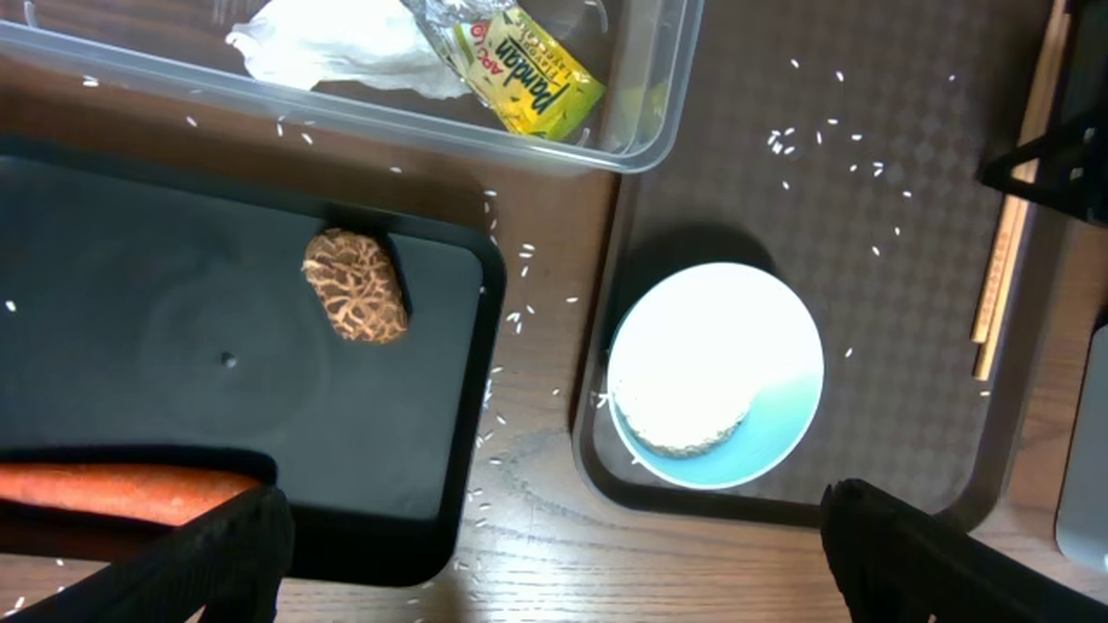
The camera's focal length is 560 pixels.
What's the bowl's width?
about 11.6 cm

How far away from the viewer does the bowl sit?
about 32.1 cm

